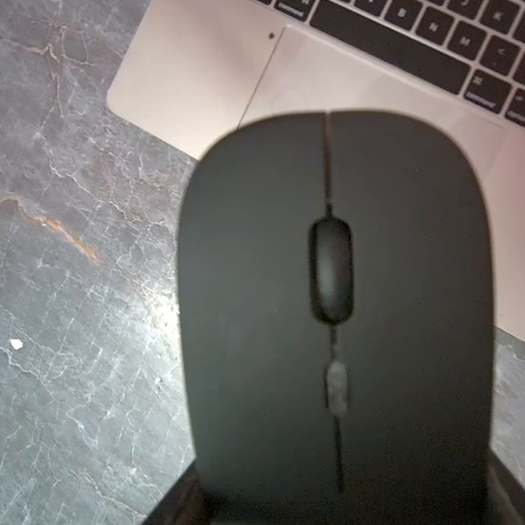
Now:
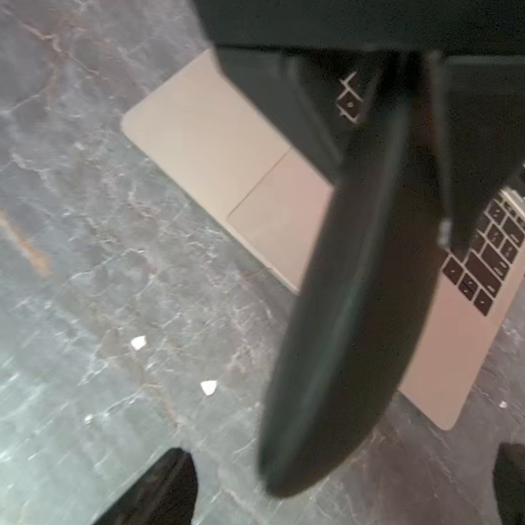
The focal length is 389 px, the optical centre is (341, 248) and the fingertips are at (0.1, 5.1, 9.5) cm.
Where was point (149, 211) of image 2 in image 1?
[159, 180]
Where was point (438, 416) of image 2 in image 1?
out of view
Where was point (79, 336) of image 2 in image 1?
[134, 311]
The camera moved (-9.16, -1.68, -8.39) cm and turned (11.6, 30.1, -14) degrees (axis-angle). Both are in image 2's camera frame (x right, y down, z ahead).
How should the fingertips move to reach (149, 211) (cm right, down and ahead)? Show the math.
Match in image 1: (159, 180)
Lens distortion: small
With the camera's turn undone = (159, 180) rotated by (-11.6, -30.1, 14) degrees = (-168, 150)
Parallax in x = -168 - 149 = -317 px
Pixels from centre = -168 - 341 = -509 px
Depth = (focal length * move right - pixels from centre * move ahead) / parallax = (389 * (-9.16) - (-509) * (-8.39)) / (-317) = (-3563.24 - 4270.51) / (-317) = -7833.75 / (-317) = 24.7 cm
Right of the camera = (x - centre x) * depth / focal length = (149 - 341) * 24.7 / 389 = -12.2 cm
Down from the camera = (y - centre y) * depth / focal length = (211 - 248) * 24.7 / 389 = -2.3 cm
From the fingertips = (right, down, depth) - fingertips = (-12.2, -2.3, 24.7) - (0.1, 5.1, 9.5) = (-12.3, -7.4, 15.2) cm
Between the fingers? no
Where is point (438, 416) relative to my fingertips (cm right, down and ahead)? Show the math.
Match in image 1: out of view, so can't triangulate
Depth by eye: about 29.2 cm
Right of the camera: about 7.3 cm
Down from the camera: about 11.8 cm
From the fingertips = (right, down, depth) - fingertips = (7.3, 11.8, 29.2) - (0.1, 5.1, 9.5) = (7.2, 6.7, 19.7) cm
Between the fingers? no
